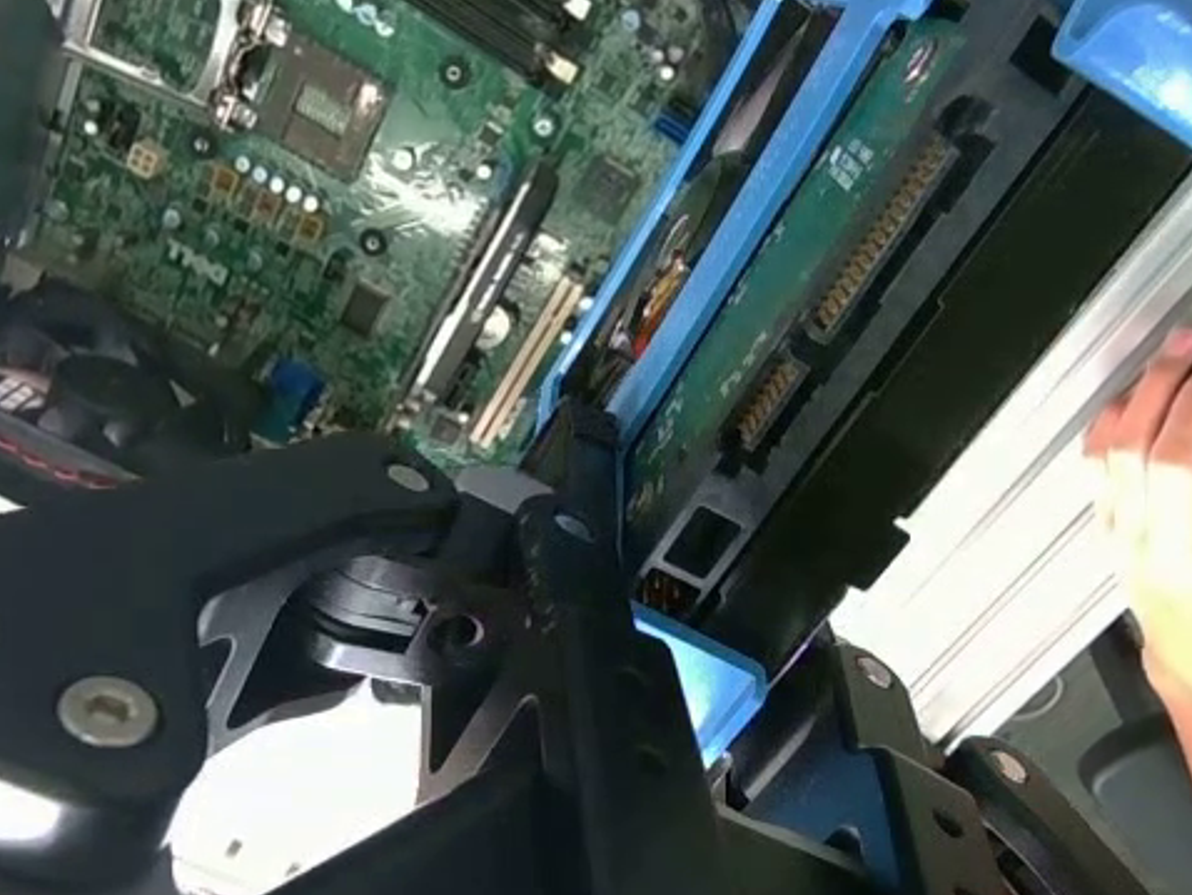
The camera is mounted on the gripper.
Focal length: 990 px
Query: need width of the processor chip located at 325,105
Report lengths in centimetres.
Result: Roughly 4.3 centimetres.
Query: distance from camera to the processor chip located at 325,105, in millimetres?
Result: Roughly 380 millimetres.
